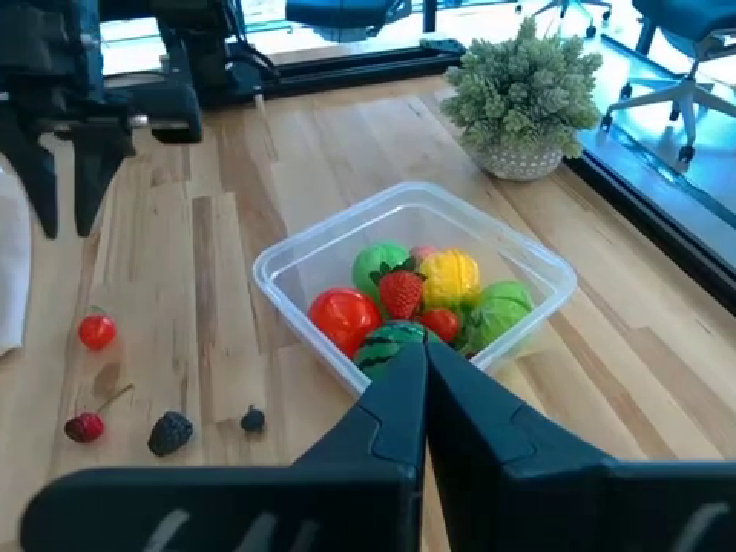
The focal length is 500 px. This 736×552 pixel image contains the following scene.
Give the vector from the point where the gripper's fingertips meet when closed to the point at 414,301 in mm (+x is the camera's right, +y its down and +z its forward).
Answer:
(21, -1, 248)

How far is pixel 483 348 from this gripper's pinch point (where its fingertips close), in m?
0.20

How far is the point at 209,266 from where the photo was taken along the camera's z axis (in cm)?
45.2

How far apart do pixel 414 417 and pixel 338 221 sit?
318 mm

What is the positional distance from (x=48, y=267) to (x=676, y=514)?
0.53 m

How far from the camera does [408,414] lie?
7.1cm

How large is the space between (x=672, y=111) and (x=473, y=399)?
319.9 cm

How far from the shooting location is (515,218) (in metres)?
0.49

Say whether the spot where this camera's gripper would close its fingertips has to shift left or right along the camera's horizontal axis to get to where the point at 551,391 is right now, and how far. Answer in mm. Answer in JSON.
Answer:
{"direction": "right", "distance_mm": 114}

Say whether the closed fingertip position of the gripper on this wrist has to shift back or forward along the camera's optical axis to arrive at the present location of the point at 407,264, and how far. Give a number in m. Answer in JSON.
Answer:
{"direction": "forward", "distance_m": 0.265}

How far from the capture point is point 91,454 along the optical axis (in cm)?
32.1

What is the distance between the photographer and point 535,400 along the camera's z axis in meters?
0.34

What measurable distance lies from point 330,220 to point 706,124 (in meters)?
2.99

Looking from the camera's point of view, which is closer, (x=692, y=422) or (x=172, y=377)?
(x=692, y=422)

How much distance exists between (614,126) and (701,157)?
1.485 feet

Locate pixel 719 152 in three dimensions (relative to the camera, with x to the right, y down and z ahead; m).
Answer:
(1.727, -0.606, 2.397)

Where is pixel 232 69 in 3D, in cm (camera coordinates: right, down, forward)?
(-19.1, -29.0, 70.7)

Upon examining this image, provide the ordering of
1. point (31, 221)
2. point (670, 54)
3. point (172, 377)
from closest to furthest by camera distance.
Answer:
point (172, 377)
point (31, 221)
point (670, 54)

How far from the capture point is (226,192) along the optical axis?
0.54m

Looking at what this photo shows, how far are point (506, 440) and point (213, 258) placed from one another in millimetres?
428

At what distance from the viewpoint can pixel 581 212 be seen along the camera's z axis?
1.613 feet

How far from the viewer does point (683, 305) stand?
1.296 ft

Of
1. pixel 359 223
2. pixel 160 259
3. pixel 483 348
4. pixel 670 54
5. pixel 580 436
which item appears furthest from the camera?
pixel 670 54

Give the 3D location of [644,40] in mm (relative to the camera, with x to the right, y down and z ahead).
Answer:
(1853, -1577, 3287)

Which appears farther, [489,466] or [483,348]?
[483,348]

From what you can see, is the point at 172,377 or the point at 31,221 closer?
the point at 172,377

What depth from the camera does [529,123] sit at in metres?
0.46
